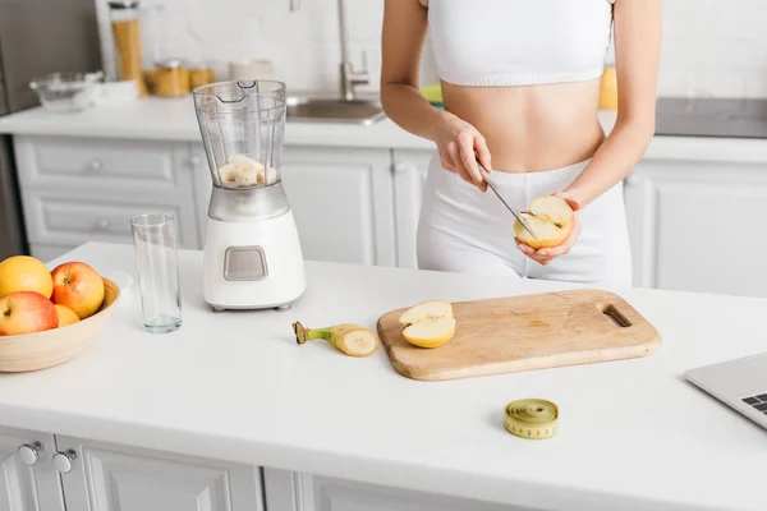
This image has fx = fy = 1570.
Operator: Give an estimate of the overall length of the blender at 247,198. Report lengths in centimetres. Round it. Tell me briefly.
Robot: The longest visible dimension of the blender at 247,198 is 33 centimetres.
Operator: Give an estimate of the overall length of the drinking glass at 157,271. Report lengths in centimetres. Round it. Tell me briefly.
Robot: The longest visible dimension of the drinking glass at 157,271 is 17 centimetres.
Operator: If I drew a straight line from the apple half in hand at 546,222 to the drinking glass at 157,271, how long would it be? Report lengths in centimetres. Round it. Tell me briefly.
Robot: The apple half in hand at 546,222 and the drinking glass at 157,271 are 55 centimetres apart.
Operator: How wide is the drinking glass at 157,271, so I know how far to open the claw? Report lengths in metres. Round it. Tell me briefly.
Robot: The width across the drinking glass at 157,271 works out to 0.06 metres.
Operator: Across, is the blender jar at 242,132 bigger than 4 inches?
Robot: Yep
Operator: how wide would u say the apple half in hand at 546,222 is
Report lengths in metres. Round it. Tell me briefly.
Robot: The estimated width of the apple half in hand at 546,222 is 0.07 metres.
